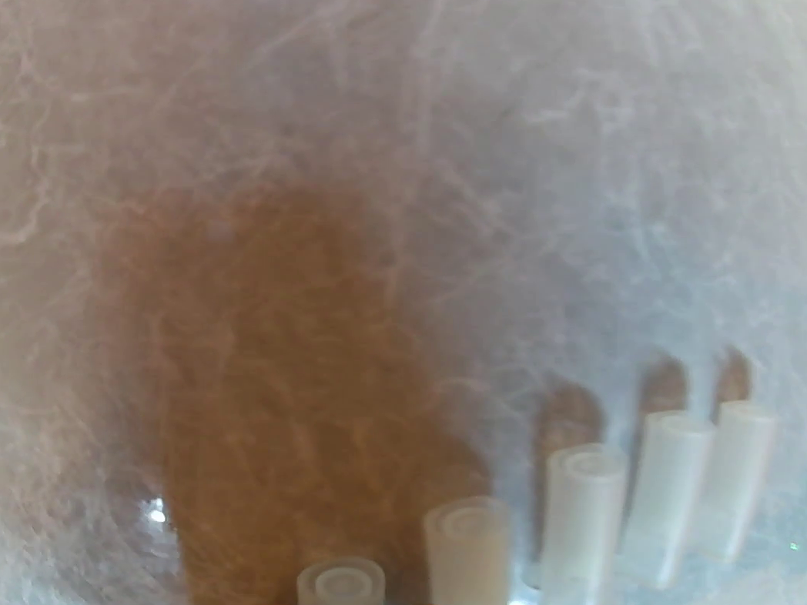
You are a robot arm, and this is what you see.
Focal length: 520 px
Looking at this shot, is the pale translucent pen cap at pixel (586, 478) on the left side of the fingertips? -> No
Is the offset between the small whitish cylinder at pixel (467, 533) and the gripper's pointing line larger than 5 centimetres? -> No
